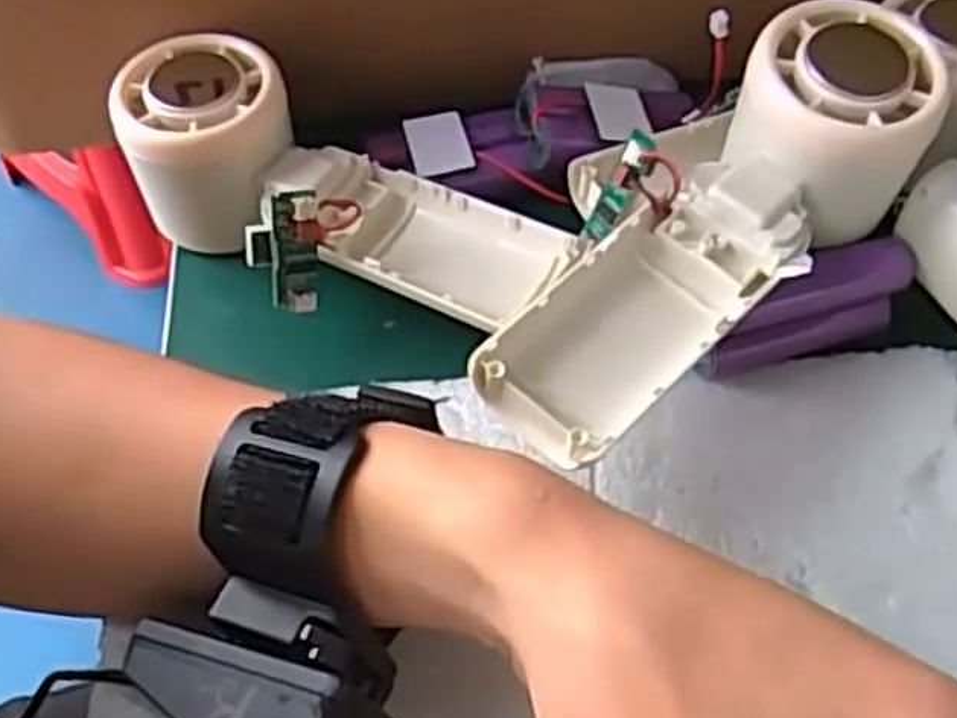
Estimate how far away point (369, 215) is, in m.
0.334
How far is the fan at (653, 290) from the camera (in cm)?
30.8
